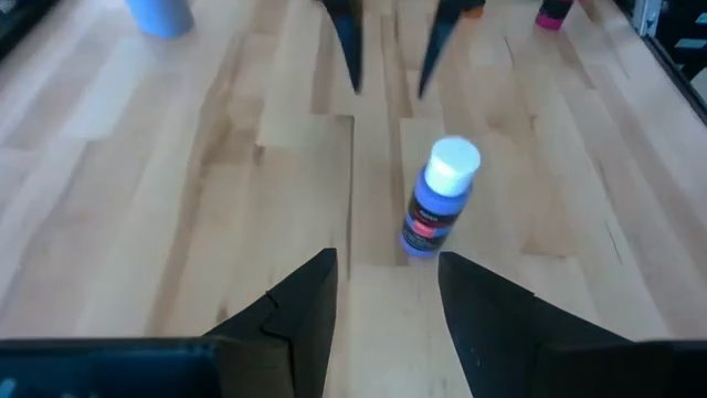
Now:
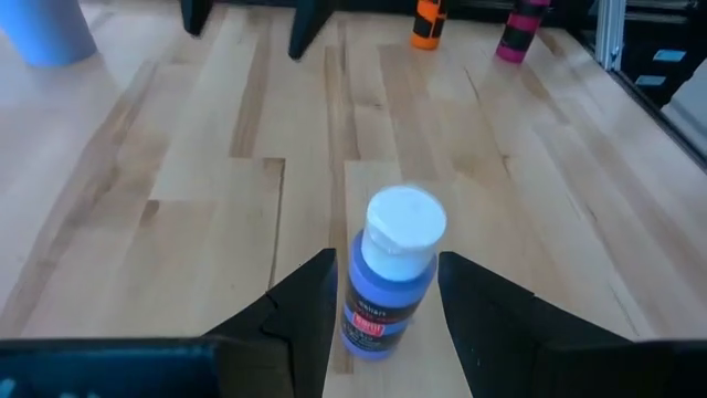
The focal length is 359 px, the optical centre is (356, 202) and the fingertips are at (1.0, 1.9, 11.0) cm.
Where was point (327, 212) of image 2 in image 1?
[388, 159]
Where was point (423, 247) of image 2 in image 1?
[465, 174]
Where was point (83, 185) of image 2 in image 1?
[208, 132]
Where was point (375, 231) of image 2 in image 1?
[435, 162]
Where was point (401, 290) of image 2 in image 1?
[448, 202]
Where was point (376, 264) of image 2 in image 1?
[433, 183]
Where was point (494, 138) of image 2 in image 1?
[524, 100]
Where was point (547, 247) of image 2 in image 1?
[559, 191]
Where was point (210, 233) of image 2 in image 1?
[303, 172]
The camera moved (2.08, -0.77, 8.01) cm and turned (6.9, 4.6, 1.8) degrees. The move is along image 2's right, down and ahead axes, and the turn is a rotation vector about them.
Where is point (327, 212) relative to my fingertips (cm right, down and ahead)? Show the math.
Same point in image 1: (388, 159)
Lens distortion: small
With the camera's turn undone = (388, 159) rotated by (-6.9, -4.6, -1.8) degrees = (358, 202)
Disparity in x = 358 − 327 = 31 px
Pixels from centre = 358 − 356 = 2 px
Depth = (focal length × move right − pixels from centre × move ahead) ÷ disparity = (359 × 2.08 − 2 × 8.01) ÷ 31 = (746.72 − 16.02) ÷ 31 = 730.7 ÷ 31 = 23.6 cm
Right of the camera = (x − centre x) × depth ÷ focal length = (327 − 356) × 23.6 ÷ 359 = -1.9 cm
Down from the camera = (y − centre y) × depth ÷ focal length = (212 − 202) × 23.6 ÷ 359 = 0.7 cm
Offset = (right, down, depth) − fingertips = (-1.9, 0.7, 23.6) − (1.0, 1.9, 11.0) = (-2.9, -1.2, 12.6) cm
Is that point where the fingertips would close? no
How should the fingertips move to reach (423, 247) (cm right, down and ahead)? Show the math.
Same point in image 1: (465, 174)
Lens distortion: small
With the camera's turn undone = (465, 174) rotated by (-6.9, -4.6, -1.8) degrees = (434, 215)
Disparity in y = 215 − 247 = -32 px
Pixels from centre = 215 − 202 = 13 px
Depth = (focal length × move down − pixels from centre × move ahead) ÷ disparity = (359 × (-0.77) − 13 × 8.01) ÷ (-32) = (-276.43 − 104.13) ÷ (-32) = -380.56 ÷ (-32) = 11.9 cm
Right of the camera = (x − centre x) × depth ÷ focal length = (423 − 356) × 11.9 ÷ 359 = 2.2 cm
Down from the camera = (y − centre y) × depth ÷ focal length = (247 − 202) × 11.9 ÷ 359 = 1.5 cm
Offset = (right, down, depth) − fingertips = (2.2, 1.5, 11.9) − (1.0, 1.9, 11.0) = (1.2, -0.4, 0.9) cm
Is that point where the fingertips would close? maybe
